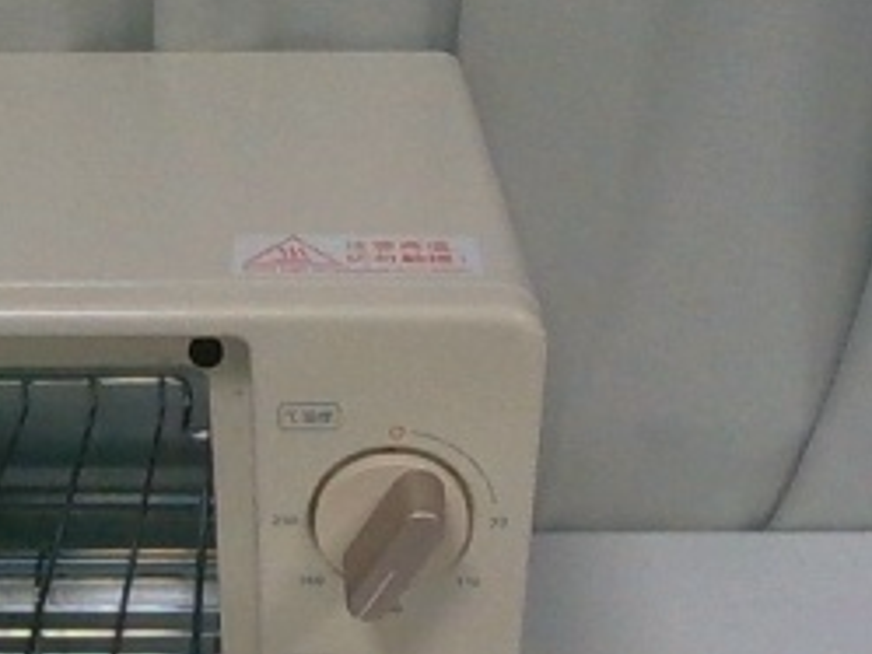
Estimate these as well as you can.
Please work out how wide the knob at pixel <383, 536> is. Reply in plain English.

Something like 3.4 centimetres.

Report the depth value at the knob at pixel <383, 536>. Reply in plain English.

That's 30.8 centimetres.

